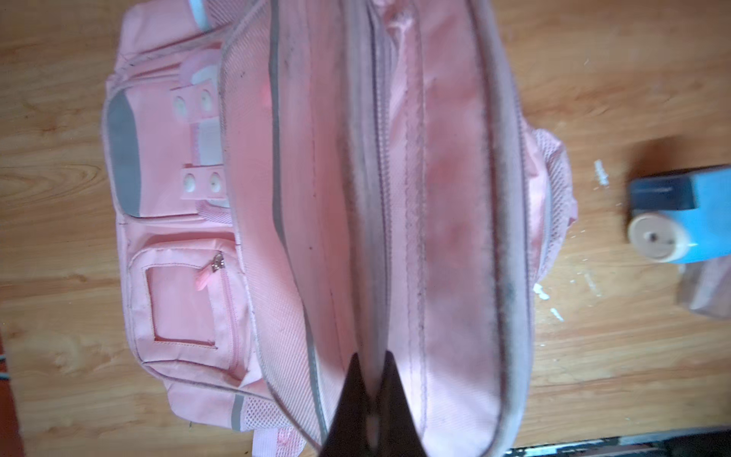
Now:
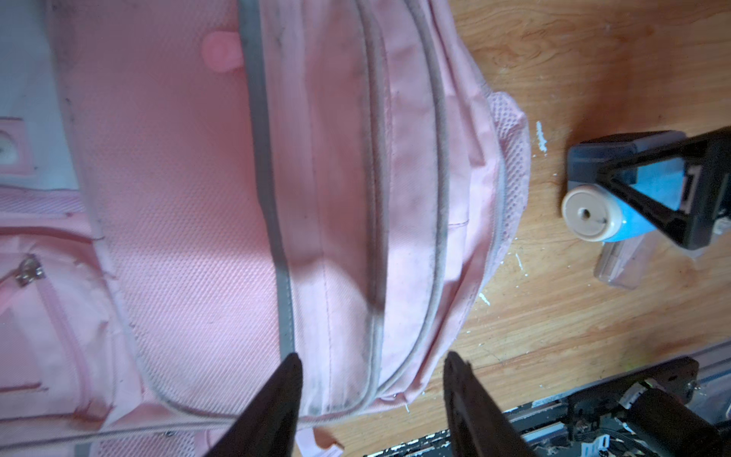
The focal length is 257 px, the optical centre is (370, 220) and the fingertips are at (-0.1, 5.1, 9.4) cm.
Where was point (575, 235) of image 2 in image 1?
[645, 259]
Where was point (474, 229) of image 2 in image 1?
[531, 228]
